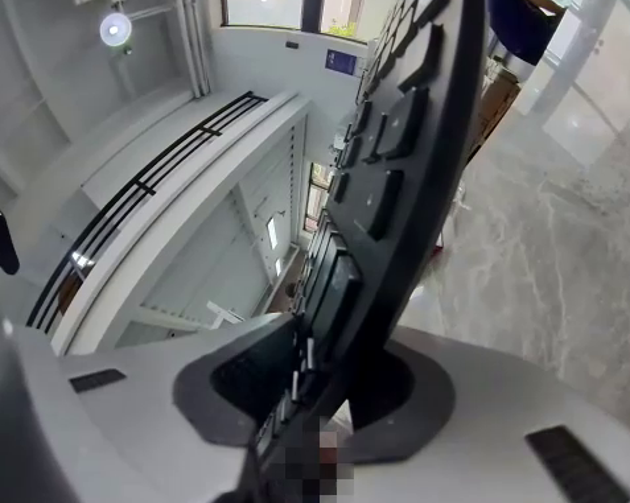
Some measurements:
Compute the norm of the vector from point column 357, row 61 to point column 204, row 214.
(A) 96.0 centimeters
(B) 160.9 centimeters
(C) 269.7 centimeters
(C) 269.7 centimeters
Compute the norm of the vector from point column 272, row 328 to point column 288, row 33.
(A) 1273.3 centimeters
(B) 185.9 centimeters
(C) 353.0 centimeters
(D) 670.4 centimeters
(C) 353.0 centimeters
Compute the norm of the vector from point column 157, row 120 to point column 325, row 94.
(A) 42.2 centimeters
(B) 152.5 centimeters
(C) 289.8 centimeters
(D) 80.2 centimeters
(C) 289.8 centimeters
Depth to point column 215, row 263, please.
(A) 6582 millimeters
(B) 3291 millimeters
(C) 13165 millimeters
(B) 3291 millimeters
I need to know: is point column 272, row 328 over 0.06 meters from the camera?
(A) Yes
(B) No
(A) Yes
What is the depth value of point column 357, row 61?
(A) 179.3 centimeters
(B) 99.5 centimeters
(A) 179.3 centimeters
